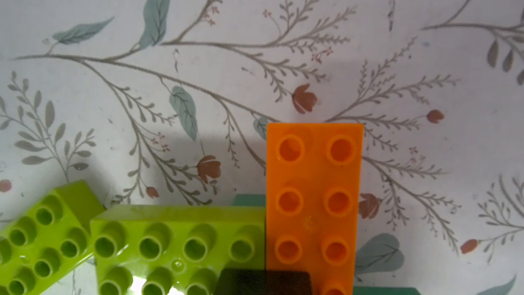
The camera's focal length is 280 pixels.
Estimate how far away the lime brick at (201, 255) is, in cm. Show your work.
Actual span ≈ 6.1 cm
Edge pixels: (94, 254), (263, 257)
Span in the image = √((263 - 94)² + (257 - 254)²) = 169 px
Depth = focal length · actual span / span in the image = 280 · 6.1 / 169 = 10.1 cm
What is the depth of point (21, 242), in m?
0.125
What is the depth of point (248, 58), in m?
0.127
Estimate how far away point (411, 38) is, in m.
0.122
